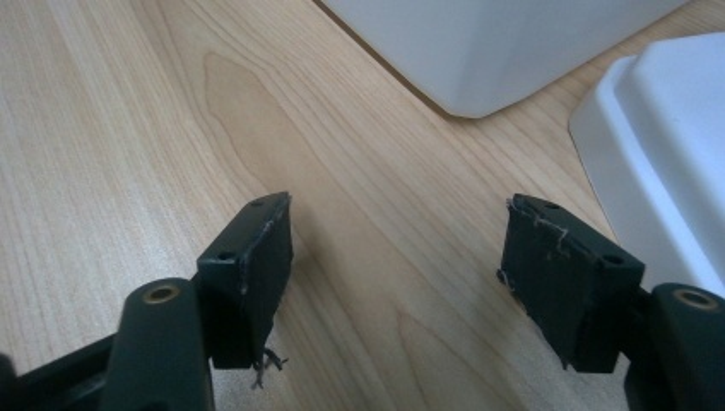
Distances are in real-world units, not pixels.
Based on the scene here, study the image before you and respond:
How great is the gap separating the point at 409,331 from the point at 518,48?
0.272 feet

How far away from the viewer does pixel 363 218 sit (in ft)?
0.374

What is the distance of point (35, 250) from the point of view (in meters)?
0.109

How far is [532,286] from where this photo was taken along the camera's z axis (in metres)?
0.081

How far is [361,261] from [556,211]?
5.2 centimetres

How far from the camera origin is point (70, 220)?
4.50 inches

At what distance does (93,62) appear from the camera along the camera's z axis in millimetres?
150

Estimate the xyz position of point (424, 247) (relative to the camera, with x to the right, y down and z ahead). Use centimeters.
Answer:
(1.8, 1.2, 10.9)

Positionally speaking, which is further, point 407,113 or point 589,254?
point 407,113

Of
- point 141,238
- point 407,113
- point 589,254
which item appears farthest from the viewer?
point 407,113

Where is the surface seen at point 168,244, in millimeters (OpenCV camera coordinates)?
(-58, 12, 110)

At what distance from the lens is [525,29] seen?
97 mm

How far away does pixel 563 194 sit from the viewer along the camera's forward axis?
11.8 centimetres

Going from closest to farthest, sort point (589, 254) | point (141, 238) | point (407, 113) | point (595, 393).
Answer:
point (589, 254)
point (595, 393)
point (141, 238)
point (407, 113)

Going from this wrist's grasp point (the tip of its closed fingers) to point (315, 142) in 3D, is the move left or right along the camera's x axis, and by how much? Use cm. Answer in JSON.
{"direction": "left", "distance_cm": 2.5}

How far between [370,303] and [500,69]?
76 millimetres

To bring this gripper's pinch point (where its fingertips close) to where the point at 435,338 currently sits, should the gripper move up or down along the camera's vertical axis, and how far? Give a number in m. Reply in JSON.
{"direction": "down", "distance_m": 0.028}

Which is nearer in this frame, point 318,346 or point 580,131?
point 318,346

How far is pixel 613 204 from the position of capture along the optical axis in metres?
0.111

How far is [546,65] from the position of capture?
4.75 inches

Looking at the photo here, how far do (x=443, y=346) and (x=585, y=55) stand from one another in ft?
0.378

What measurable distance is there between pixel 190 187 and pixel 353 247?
5.7 cm

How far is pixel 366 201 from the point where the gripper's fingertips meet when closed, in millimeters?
12

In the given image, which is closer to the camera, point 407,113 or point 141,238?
point 141,238

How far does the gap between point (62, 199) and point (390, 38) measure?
0.120 m

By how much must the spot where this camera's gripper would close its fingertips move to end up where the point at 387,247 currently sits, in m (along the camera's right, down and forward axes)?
(-0.001, 0.006, -0.003)

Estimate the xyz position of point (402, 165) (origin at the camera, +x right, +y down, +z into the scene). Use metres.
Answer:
(0.014, -0.013, 0.124)
